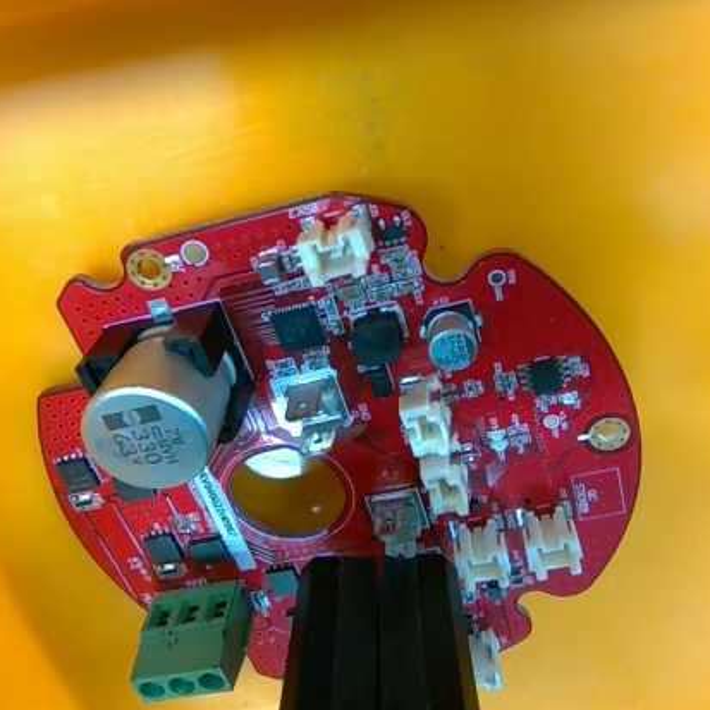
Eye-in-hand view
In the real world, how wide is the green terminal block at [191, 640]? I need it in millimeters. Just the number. 18
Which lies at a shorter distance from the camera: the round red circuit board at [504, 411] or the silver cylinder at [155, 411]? silver cylinder
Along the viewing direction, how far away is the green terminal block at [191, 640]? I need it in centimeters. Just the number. 10.8
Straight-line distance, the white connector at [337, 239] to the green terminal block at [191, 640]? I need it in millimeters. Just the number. 71
